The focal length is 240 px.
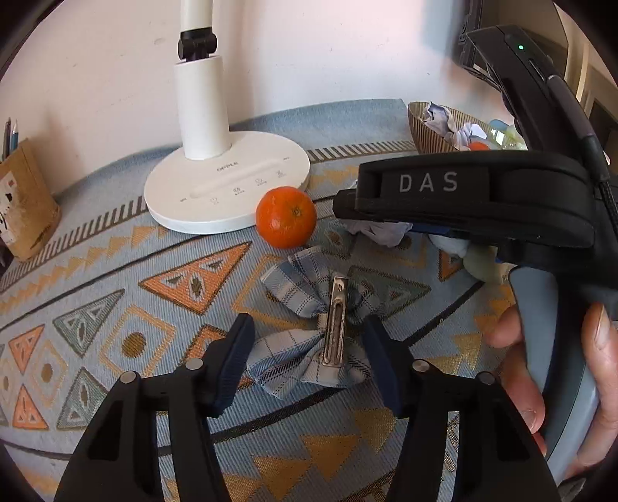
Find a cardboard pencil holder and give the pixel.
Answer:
[23,209]

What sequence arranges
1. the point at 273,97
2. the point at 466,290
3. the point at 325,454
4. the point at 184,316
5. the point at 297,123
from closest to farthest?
the point at 325,454
the point at 184,316
the point at 466,290
the point at 273,97
the point at 297,123

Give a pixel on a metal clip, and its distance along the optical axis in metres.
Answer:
(334,324), 0.115 metres

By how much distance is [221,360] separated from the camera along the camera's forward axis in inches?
3.07

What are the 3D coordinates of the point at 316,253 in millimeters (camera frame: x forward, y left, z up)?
(140, -6, 3)

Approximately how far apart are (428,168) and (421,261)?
11.6 cm

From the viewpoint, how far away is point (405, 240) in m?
0.18

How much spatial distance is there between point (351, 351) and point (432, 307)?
0.214 feet

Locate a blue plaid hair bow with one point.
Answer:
(286, 359)

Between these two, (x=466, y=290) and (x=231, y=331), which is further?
(x=466, y=290)

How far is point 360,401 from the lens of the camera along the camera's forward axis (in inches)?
4.08

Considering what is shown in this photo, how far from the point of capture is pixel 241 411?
97 mm

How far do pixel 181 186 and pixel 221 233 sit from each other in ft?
0.20

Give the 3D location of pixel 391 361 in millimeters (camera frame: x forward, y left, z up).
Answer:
(76, -30, -37)

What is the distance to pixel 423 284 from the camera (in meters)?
0.15

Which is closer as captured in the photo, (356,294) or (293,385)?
(293,385)

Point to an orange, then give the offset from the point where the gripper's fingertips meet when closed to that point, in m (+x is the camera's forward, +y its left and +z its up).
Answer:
(286, 217), offset (0.007, 0.012, 0.059)

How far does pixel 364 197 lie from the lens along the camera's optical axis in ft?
0.27

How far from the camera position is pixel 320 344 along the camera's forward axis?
11.1 centimetres

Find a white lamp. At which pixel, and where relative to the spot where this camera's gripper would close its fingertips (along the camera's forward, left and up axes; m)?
(228,185), offset (0.045, 0.062, 0.092)

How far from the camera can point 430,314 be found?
0.14 m

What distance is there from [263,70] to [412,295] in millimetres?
291
